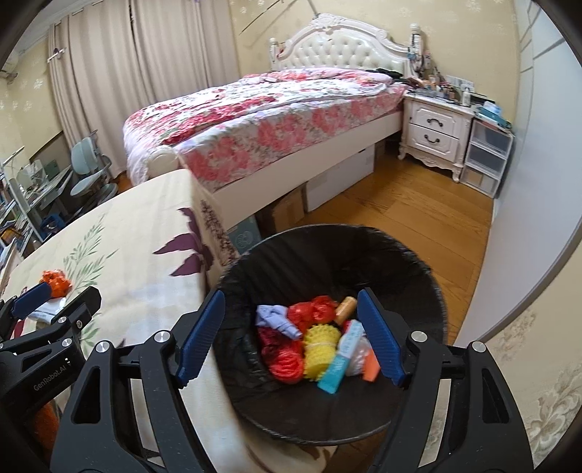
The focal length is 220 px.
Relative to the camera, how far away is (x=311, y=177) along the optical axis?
1.033 metres

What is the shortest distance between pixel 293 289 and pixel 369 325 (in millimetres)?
229

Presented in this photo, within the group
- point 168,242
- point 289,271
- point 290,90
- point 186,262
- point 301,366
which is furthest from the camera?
point 290,90

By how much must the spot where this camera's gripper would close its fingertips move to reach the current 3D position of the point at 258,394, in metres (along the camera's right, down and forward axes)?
(-0.037, 0.138, 0.069)

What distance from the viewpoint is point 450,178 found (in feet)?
4.448

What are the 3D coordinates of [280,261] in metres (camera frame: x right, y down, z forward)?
(-0.016, 0.037, 0.310)

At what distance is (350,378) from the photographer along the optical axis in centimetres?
23.1

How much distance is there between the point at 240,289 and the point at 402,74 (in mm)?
2054

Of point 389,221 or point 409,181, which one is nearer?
point 389,221

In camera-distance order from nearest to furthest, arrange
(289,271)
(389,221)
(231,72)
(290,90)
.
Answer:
(289,271) < (290,90) < (389,221) < (231,72)

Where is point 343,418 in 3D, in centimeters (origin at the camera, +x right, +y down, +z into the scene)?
(5.0, 17.8, 15.9)

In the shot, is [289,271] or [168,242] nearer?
[168,242]

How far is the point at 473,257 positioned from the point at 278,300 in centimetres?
107.4

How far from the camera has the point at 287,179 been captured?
0.928m

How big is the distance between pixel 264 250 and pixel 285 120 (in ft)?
2.095

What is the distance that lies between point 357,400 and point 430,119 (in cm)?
167.8

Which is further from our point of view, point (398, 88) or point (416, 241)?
point (398, 88)

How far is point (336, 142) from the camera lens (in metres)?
1.019

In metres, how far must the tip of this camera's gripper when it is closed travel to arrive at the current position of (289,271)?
0.188

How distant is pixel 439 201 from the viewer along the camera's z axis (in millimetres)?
1182

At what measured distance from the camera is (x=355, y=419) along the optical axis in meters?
0.151

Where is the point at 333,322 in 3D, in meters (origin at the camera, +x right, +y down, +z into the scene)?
(0.060, 0.126, 0.302)

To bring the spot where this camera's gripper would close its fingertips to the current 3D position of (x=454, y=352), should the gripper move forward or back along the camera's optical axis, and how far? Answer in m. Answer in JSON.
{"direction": "back", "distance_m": 0.066}

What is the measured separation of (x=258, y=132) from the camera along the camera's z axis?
2.335ft

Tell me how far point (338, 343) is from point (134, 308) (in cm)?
25.0

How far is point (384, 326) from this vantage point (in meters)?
0.081

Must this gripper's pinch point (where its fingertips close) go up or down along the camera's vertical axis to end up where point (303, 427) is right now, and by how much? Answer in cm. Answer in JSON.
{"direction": "down", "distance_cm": 14.2}
